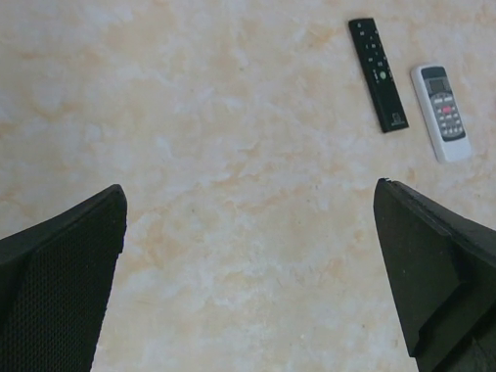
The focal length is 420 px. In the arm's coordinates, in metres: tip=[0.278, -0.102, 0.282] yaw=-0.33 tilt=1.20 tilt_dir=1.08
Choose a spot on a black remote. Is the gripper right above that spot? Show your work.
Black remote: pixel (363, 26)
Spot straight below the gripper: (142, 237)
Offset right in the picture: about 0.253 m
Offset up in the picture: about 0.271 m
Picture right, in the arm's axes = (cos(yaw), sin(yaw)) = (cos(-0.33), sin(-0.33)) = (0.946, -0.324)
Picture up, in the arm's axes = (-sin(yaw), cos(yaw)) = (0.324, 0.946)
Move = offset right * picture right + offset up * picture up = 0.253 * (0.946, -0.324) + 0.271 * (0.324, 0.946) = (0.327, 0.174) m
Target = tip + move = (0.278, -0.102) + (0.327, 0.174) = (0.605, 0.072) m
Distance to move = sqrt(0.327^2 + 0.174^2) = 0.370 m
Lined up (within 0.02 m)? 0.370 >= 0.02, so no
